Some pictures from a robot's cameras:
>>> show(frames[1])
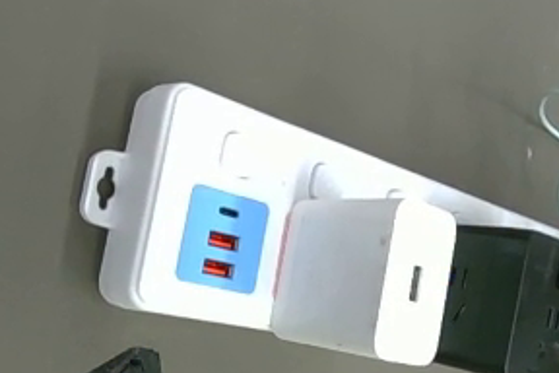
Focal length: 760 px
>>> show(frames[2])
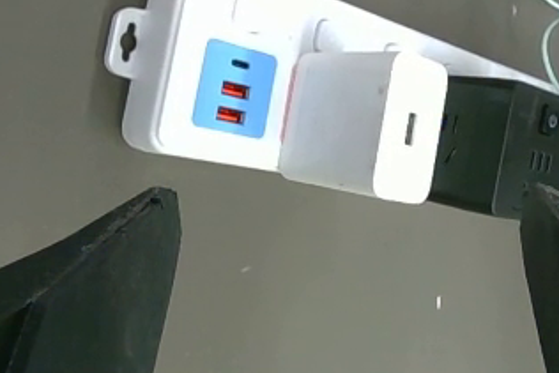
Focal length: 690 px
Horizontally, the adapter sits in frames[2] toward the right.
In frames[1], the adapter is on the right.
